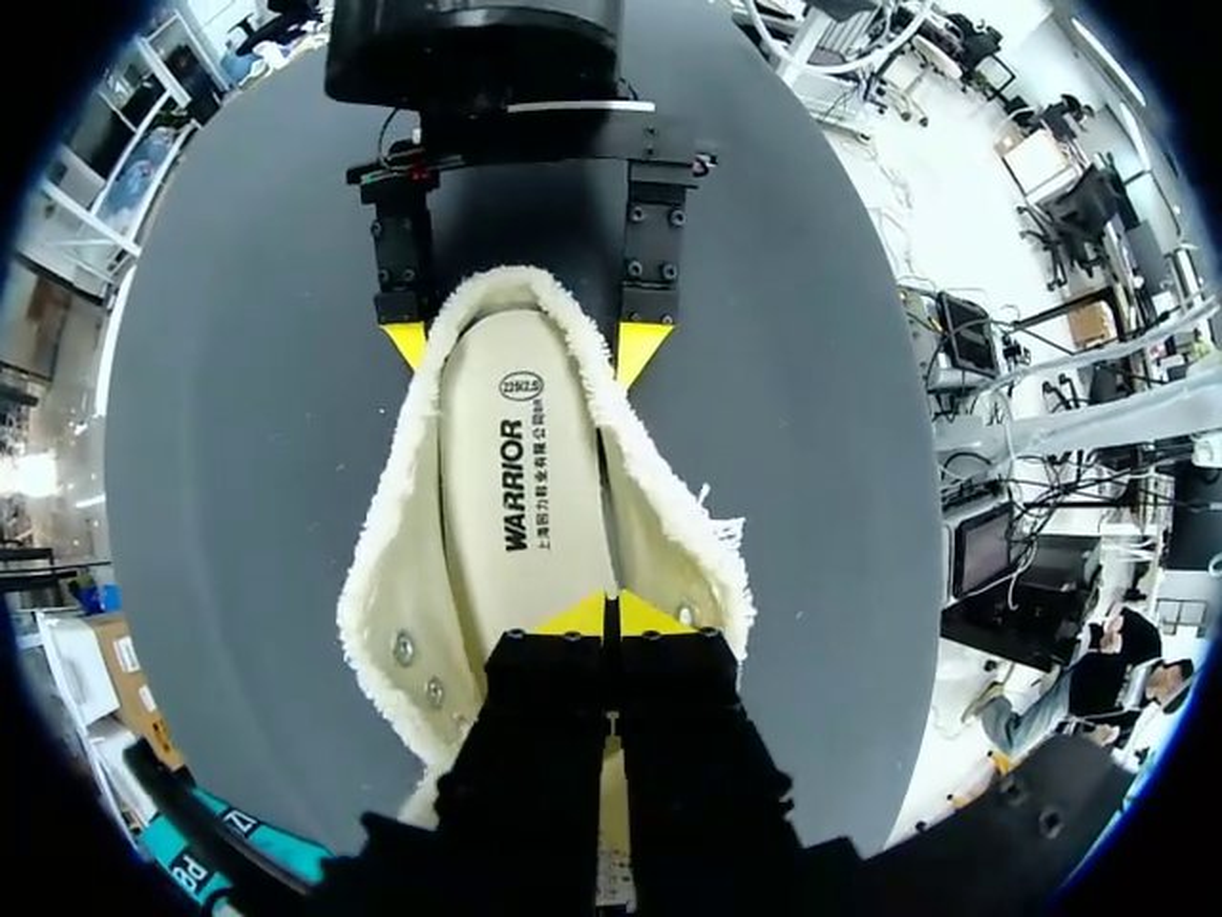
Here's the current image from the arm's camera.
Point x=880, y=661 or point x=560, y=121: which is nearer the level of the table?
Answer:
point x=880, y=661
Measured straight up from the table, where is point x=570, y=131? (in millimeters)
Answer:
85
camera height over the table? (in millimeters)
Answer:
175
